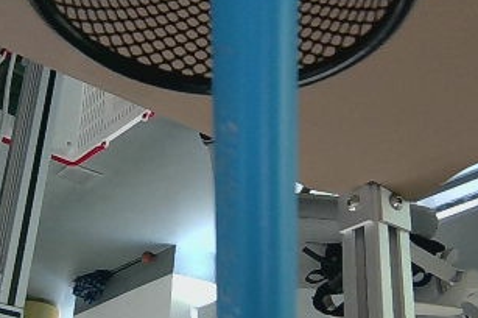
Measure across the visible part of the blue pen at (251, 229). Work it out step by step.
Actual span ≈ 1.2 cm
Endpoints: (215, 229), (296, 229)
Span in pixels = 296 - 215 = 81 px
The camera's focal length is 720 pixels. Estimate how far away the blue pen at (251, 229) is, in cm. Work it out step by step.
Depth = focal length · actual span / span in pixels = 720 · 1.2 / 81 = 10.7 cm
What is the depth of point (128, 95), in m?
0.379
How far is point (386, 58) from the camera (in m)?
0.338
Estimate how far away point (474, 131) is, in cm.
38.8
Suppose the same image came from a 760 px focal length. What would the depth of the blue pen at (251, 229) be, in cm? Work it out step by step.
Depth = focal length · actual span / span in pixels = 760 · 1.2 / 81 = 11.3 cm
